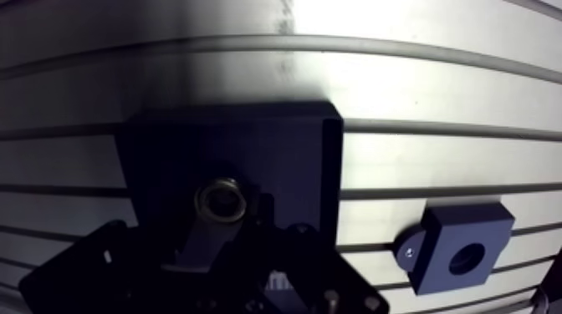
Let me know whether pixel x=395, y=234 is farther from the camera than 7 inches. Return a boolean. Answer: True
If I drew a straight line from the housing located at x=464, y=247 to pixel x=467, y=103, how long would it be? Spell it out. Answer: Five inches
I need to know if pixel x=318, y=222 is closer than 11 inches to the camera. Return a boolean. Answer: True
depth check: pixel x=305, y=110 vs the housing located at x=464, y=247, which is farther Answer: The housing located at x=464, y=247
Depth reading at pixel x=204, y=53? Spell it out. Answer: Seven inches
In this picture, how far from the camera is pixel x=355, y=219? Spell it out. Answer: Nine inches
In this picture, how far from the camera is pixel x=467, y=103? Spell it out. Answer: Seven inches
